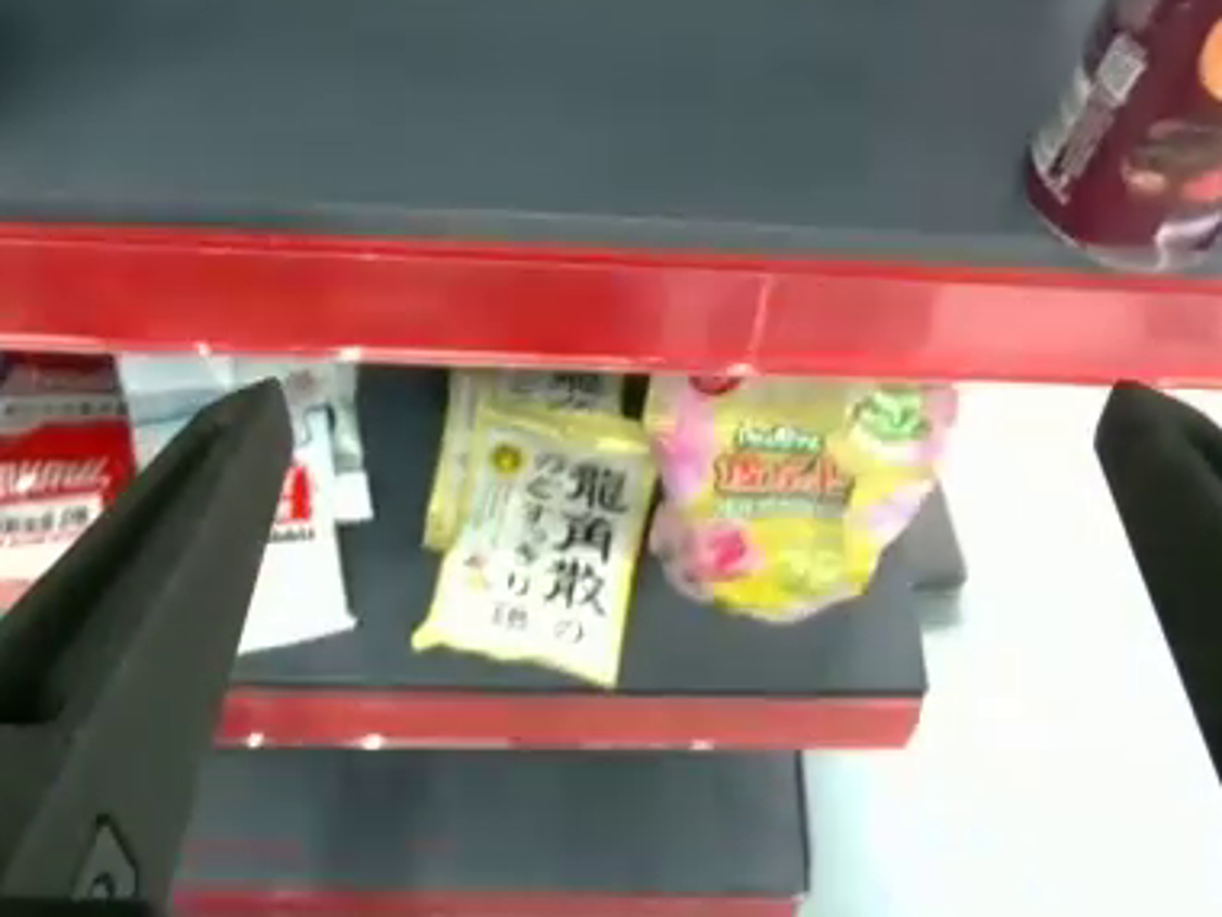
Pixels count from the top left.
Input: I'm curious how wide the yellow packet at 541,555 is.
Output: approx. 12 centimetres
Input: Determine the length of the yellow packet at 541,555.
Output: approx. 18 centimetres
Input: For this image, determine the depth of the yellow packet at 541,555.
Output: approx. 70 centimetres
